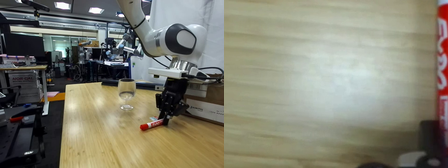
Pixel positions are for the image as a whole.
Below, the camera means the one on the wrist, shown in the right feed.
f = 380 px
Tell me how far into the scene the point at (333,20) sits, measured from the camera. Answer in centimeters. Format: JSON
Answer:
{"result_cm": 17.8}
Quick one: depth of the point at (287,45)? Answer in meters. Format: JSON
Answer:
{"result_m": 0.181}
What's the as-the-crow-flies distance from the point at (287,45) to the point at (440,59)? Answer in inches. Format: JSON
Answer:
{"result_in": 2.8}
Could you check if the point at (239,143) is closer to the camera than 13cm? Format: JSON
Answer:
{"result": false}
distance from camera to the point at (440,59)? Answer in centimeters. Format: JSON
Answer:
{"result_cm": 15.9}
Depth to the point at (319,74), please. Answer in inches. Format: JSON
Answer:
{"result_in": 7.0}
